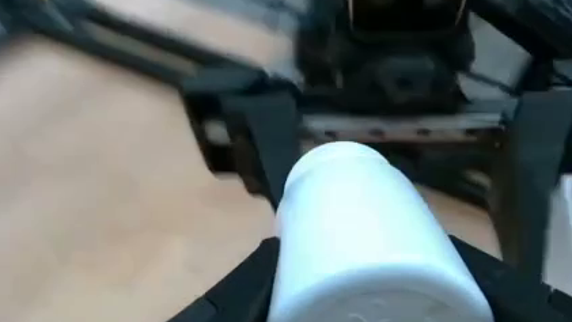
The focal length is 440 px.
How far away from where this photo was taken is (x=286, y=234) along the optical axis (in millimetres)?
95

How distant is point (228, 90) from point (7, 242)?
30.0 cm

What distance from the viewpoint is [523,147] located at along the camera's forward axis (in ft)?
0.490

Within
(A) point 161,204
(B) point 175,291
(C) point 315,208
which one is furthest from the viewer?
(A) point 161,204

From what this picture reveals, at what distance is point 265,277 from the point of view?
0.082 meters

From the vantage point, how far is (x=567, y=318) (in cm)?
6.0

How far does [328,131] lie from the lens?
0.183 metres

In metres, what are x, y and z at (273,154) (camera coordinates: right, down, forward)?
(-0.004, -0.002, 0.164)

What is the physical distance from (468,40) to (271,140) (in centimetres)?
9.5

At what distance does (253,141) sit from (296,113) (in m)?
0.020

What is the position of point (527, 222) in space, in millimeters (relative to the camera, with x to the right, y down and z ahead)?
(79, 20, 137)

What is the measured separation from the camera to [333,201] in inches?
3.67

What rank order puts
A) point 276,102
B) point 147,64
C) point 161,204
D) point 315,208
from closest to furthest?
point 315,208 → point 276,102 → point 161,204 → point 147,64

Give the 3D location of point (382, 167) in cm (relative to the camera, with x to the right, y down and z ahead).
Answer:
(2.5, 0.2, 11.1)

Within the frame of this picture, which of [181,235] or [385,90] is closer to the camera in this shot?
[385,90]

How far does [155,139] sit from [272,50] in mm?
203

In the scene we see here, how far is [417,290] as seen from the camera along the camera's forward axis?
6.7cm

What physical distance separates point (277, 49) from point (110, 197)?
0.290m

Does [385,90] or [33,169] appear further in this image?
[33,169]

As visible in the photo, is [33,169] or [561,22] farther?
[561,22]

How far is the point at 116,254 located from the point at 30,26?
1.151ft

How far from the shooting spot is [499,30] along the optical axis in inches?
26.28

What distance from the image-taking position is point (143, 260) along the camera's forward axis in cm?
37.0
